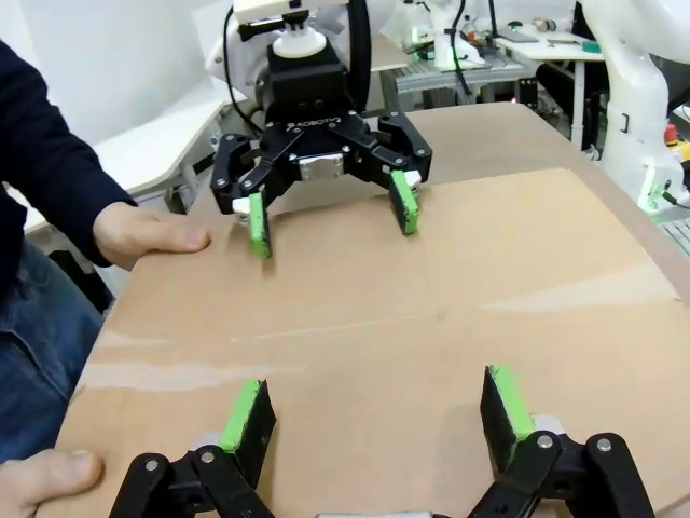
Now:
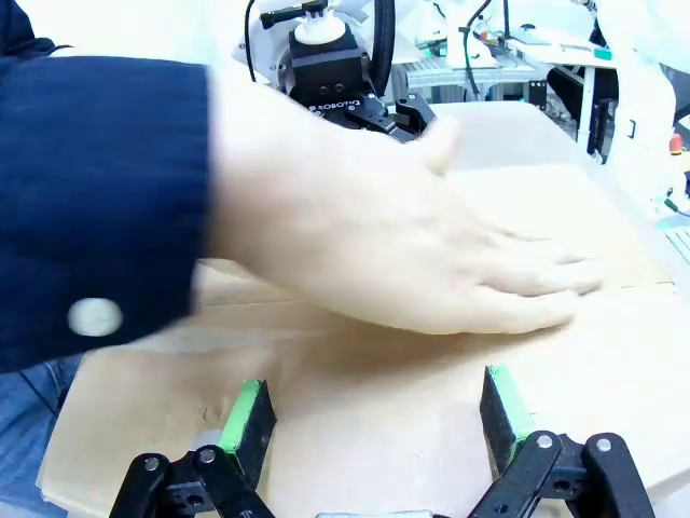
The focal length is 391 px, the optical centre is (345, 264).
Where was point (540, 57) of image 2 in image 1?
[529, 54]
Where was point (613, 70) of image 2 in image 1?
[603, 63]
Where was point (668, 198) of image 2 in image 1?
[666, 190]
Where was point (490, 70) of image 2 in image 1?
[479, 71]
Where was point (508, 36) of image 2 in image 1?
[495, 34]
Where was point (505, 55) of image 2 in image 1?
[493, 55]
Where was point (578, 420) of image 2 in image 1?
hidden
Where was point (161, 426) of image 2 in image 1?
hidden
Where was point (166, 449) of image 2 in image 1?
hidden
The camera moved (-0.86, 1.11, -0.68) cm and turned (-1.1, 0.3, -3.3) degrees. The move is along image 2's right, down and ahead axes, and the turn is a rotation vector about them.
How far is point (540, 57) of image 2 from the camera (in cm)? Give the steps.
Same point in image 1: (529, 54)
Lens distortion: too large to triangulate
Depth ~ 130.9 cm
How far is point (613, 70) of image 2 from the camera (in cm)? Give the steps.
Same point in image 1: (603, 63)
Lens distortion: too large to triangulate
Depth ~ 128.8 cm
